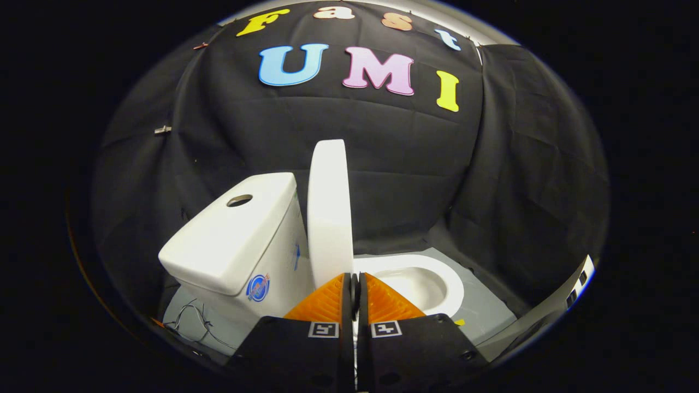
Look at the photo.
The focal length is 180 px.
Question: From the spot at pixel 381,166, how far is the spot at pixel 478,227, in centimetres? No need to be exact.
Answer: 85

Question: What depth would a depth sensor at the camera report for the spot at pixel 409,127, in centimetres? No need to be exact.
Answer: 83

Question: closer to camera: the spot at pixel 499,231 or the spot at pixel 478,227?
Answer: spot at pixel 499,231

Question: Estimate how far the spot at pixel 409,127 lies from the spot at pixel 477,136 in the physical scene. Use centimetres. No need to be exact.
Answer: 58

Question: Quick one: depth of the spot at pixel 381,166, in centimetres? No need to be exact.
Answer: 91

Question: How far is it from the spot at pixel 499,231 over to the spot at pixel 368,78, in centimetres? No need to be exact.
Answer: 128

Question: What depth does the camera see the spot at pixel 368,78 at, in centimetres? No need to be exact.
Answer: 66

